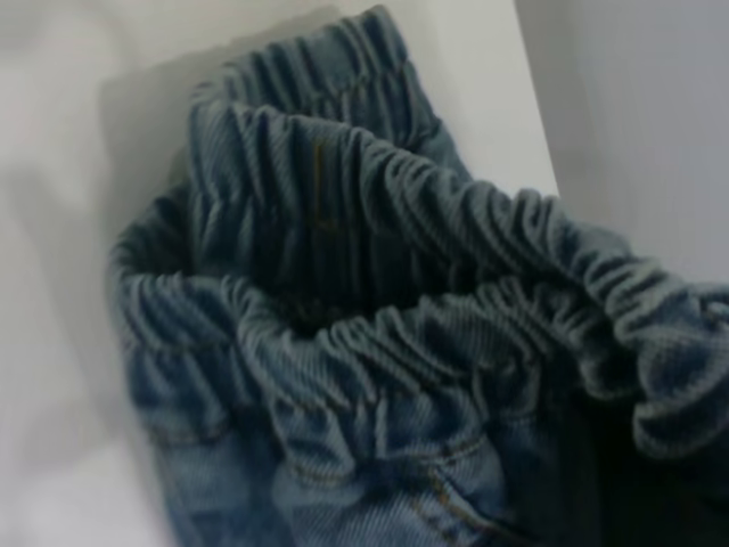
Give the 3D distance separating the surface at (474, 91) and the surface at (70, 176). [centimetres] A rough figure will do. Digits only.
15
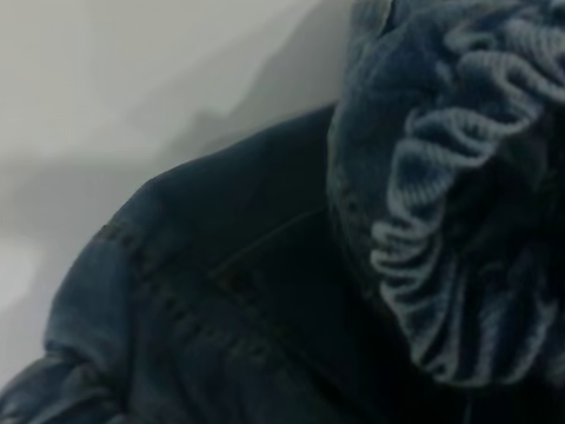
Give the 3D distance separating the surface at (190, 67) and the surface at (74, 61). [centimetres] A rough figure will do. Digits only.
5
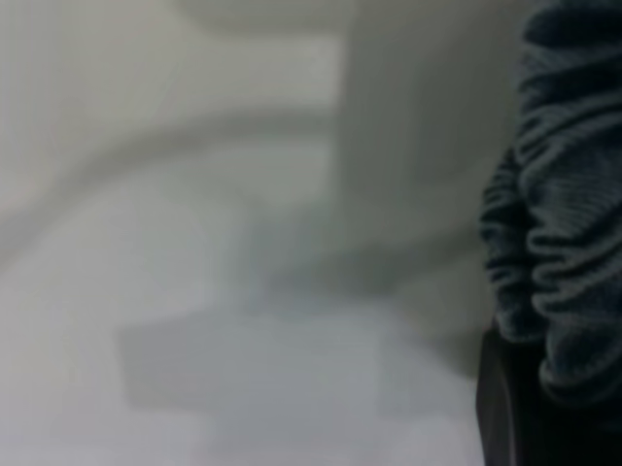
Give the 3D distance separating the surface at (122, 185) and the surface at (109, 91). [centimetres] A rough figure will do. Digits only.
2
